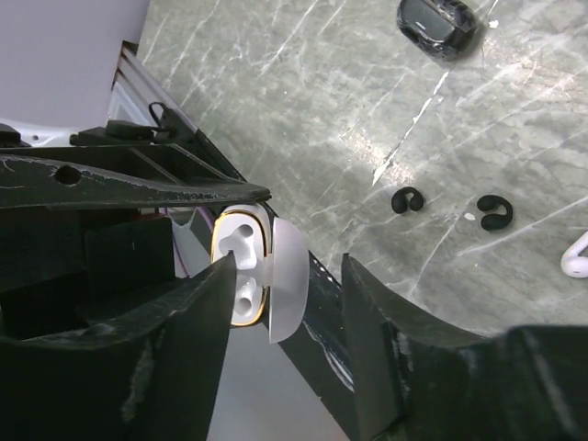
The depth gap between pixel (272, 267) and the farther pixel (343, 250) is two hundred eleven millimetres.
The depth gap between pixel (167, 316) and the farther pixel (360, 110) is two hundred fifty-five millimetres.
The depth gap between pixel (195, 205) and the farther pixel (379, 210) is one hundred eighty-one millimetres.
